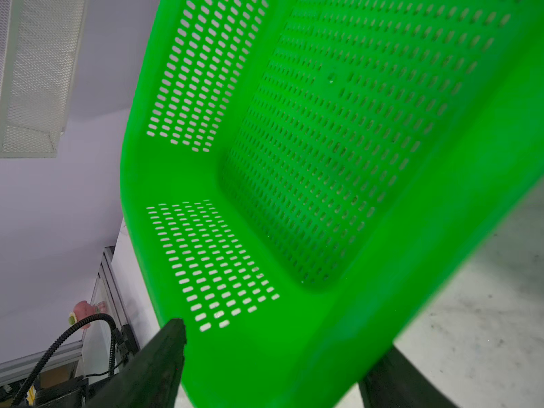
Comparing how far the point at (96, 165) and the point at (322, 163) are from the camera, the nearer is the point at (322, 163).
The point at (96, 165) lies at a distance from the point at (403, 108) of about 54.5 cm.
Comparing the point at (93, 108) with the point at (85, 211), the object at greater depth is the point at (85, 211).
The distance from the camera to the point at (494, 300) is 12.6 cm.
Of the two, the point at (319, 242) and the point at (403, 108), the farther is the point at (319, 242).
